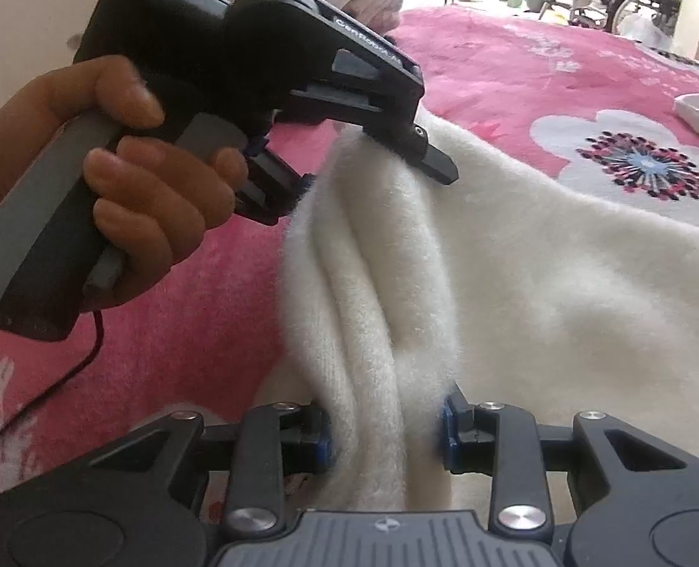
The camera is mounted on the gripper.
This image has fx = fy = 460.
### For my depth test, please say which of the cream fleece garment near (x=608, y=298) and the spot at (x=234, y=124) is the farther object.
The cream fleece garment near (x=608, y=298)

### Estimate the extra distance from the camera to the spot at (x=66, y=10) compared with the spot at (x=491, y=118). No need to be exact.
51 centimetres

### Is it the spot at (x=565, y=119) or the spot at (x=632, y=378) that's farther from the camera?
The spot at (x=565, y=119)

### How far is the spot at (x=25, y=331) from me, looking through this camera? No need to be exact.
12 centimetres

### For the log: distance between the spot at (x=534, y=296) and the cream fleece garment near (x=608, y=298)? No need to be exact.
4 centimetres

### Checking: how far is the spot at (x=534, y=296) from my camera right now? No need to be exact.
21 centimetres

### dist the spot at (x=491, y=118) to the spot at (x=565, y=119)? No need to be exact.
8 centimetres

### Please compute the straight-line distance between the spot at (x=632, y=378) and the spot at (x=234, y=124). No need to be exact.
21 centimetres

